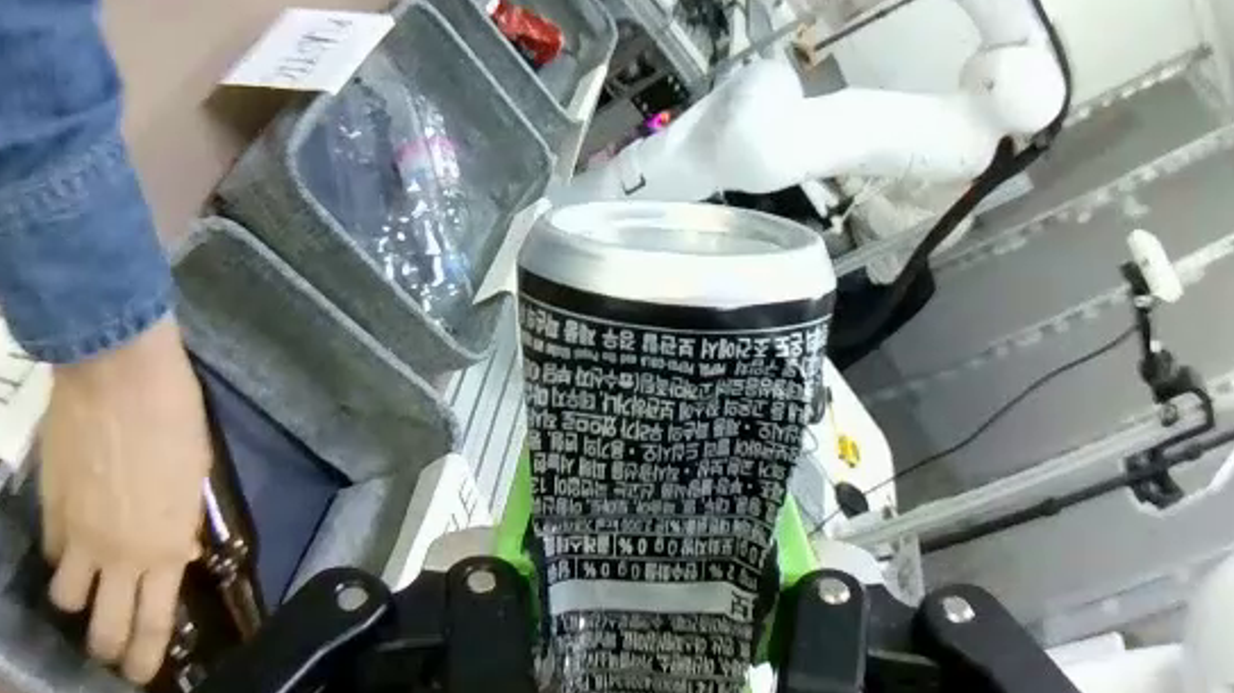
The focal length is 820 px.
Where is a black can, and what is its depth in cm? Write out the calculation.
Pixel: (669, 412)
Edges: (532, 485), (789, 485)
Size in the image = 789 - 532 = 257 px
True size: about 3.7 cm
Depth = focal length * true size / size in the image = 820 * 3.7 / 257 = 11.8 cm
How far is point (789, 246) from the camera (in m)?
0.112
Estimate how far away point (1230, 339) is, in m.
2.489
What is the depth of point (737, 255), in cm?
10.5
